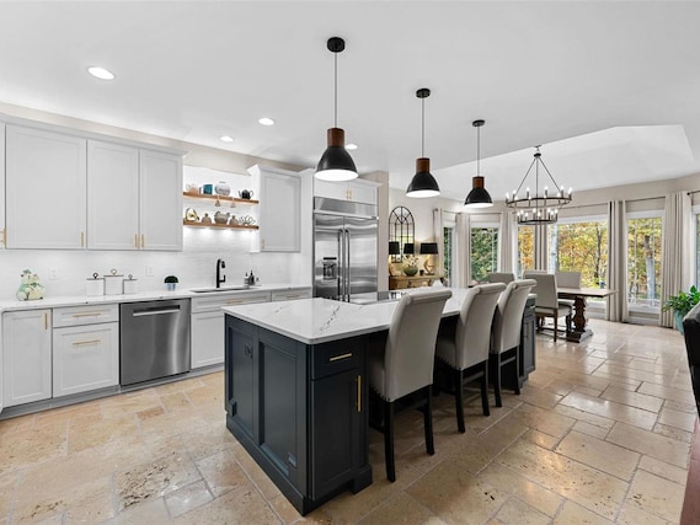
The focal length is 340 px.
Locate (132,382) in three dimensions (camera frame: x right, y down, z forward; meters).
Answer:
(-2.09, 1.16, 3.27)

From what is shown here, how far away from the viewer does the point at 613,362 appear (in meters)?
4.15

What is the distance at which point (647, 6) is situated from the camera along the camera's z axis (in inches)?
74.4

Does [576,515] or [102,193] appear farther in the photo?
[102,193]

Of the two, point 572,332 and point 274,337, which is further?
point 572,332

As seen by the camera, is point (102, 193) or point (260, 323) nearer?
point (260, 323)

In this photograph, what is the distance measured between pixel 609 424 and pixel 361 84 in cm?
331

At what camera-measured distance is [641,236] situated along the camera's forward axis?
21.7 ft

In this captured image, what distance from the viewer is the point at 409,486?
1.93 meters

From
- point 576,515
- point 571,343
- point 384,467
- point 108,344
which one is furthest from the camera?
point 571,343

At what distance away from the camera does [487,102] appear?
3.07 m

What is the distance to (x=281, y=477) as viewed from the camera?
74.8 inches

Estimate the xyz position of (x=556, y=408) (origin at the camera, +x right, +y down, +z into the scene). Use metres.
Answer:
(1.76, 1.25, 2.89)

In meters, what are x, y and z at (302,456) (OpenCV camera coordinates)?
(-0.24, 0.99, 1.73)

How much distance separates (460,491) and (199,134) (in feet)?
13.6

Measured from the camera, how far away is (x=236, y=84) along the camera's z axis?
2802 mm

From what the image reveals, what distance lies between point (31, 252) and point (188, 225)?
1425 mm

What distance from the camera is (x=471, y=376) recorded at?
2.66m

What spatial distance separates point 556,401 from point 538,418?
1.51ft

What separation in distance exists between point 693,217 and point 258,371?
772 cm

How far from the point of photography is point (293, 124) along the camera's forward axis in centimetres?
361

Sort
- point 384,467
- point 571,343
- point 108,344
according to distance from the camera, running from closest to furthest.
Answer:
1. point 384,467
2. point 108,344
3. point 571,343

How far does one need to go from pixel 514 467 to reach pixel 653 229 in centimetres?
675
